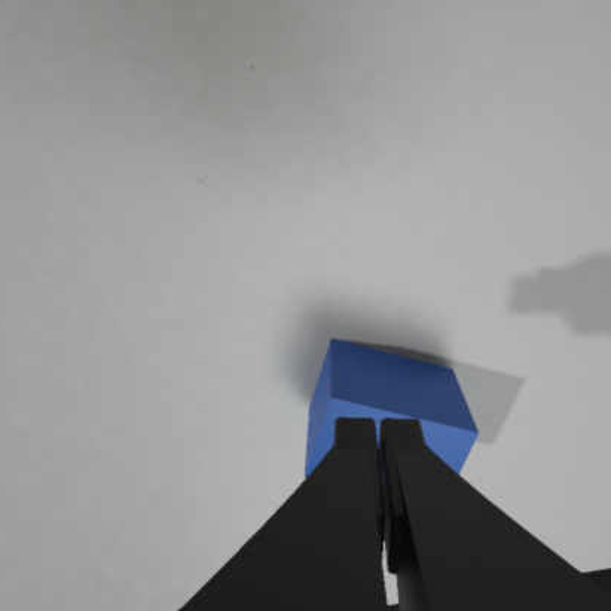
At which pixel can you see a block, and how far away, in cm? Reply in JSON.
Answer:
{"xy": [388, 394], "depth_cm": 21.8}

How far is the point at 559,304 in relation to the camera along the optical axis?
0.787 feet

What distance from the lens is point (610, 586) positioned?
1.147 metres

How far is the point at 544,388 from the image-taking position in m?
0.258

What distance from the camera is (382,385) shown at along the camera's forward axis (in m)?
0.224

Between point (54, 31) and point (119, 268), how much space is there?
0.093 m

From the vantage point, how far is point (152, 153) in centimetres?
22.3

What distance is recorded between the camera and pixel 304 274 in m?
0.240

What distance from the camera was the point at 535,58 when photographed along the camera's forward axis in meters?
0.201

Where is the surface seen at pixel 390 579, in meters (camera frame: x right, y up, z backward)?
(0.051, -0.163, -0.313)

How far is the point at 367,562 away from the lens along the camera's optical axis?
2.94 inches

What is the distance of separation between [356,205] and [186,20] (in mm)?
93

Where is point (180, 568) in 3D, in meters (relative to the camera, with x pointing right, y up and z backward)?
(-0.072, -0.154, -0.315)

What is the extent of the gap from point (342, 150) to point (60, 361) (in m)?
0.166
